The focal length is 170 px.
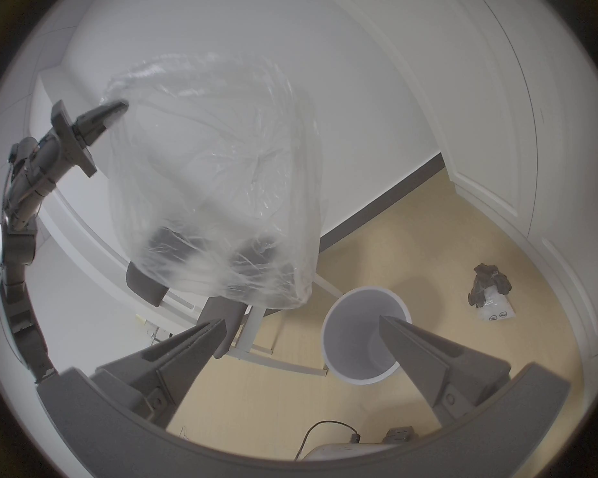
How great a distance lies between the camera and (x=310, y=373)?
0.484 meters

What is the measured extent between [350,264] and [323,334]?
1.564 feet

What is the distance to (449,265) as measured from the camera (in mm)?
443

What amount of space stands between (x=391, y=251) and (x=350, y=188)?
363 millimetres

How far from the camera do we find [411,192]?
2.490ft

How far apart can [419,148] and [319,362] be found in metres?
1.059

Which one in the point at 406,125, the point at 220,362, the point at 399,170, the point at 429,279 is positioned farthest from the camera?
the point at 220,362

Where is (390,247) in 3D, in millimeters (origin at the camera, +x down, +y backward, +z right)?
(38, -686, 406)

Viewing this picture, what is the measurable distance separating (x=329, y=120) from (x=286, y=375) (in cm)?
113.8

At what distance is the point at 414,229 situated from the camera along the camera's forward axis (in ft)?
2.088

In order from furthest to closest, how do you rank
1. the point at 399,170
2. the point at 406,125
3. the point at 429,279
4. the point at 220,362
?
the point at 220,362
the point at 399,170
the point at 406,125
the point at 429,279

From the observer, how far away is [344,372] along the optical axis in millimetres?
305

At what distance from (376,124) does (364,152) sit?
5.22 inches

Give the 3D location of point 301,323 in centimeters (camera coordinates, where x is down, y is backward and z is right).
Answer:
(42.6, -79.2, 1.4)

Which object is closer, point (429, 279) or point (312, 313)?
point (429, 279)

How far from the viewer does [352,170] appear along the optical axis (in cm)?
73.1

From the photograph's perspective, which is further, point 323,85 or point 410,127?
point 410,127

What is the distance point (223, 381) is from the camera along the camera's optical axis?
2.887 feet

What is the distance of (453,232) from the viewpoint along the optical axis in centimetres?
48.7

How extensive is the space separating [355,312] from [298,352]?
17.00 inches

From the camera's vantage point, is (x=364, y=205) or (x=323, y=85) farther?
(x=364, y=205)

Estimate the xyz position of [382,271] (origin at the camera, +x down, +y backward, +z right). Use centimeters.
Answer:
(13.6, -64.9, 35.0)

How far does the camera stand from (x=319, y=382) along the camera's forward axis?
52.1 cm
